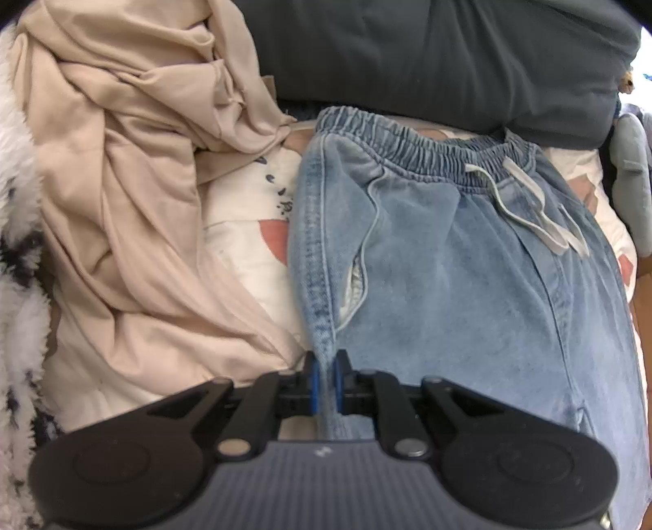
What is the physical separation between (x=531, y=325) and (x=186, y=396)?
0.272 meters

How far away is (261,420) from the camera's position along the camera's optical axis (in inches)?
2.88

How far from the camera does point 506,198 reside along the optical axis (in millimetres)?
262

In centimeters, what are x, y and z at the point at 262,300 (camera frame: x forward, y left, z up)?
(17.0, 3.5, -0.8)

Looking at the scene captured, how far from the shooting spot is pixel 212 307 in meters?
0.137

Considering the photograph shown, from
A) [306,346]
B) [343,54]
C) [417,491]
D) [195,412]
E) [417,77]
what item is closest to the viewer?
[417,491]

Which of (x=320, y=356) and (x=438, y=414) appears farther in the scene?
(x=320, y=356)

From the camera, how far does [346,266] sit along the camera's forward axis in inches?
6.93

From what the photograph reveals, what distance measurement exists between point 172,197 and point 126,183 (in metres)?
0.027

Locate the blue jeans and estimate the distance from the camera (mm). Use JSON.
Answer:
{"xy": [448, 265], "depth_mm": 226}

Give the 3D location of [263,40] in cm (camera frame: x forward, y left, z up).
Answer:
(17.2, 4.7, 19.0)

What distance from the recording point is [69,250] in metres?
0.097

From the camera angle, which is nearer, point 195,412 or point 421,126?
point 195,412

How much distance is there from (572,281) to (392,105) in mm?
278

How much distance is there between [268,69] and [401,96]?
13.7 cm

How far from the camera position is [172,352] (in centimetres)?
12.8

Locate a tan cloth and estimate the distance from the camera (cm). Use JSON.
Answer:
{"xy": [135, 204], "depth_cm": 11.7}

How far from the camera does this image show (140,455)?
0.167 feet

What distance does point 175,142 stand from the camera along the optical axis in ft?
0.421
